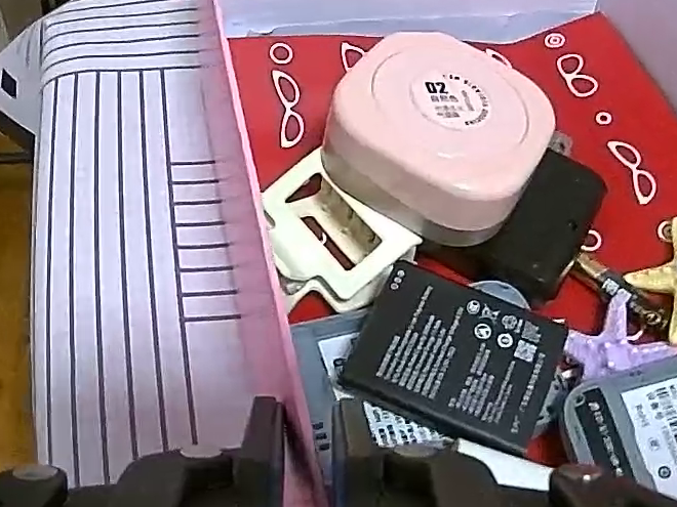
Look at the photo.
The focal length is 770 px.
(1) can you tell me if the purple starfish is down or up from the pale pink rounded case @ (x=440, y=136) in the picture?
Solution: down
(2) Is the pale pink rounded case @ (x=440, y=136) too wide to fit between gripper fingers opened all the way to 15 cm?
Solution: No
(3) Someone wants to drag the pale pink rounded case @ (x=440, y=136) to the purple starfish. Do they drag it right or left in the picture?
Solution: right
(4) To be placed on the red patterned cloth @ (x=667, y=140), does the purple starfish have to go down or up in the frame?
Solution: up
(5) Getting the red patterned cloth @ (x=667, y=140) to the black phone battery means moving it which way on screen, right or left?
Solution: left
(6) Does the pale pink rounded case @ (x=440, y=136) need to move down or up in the image so that it reaches the black phone battery?
Solution: down
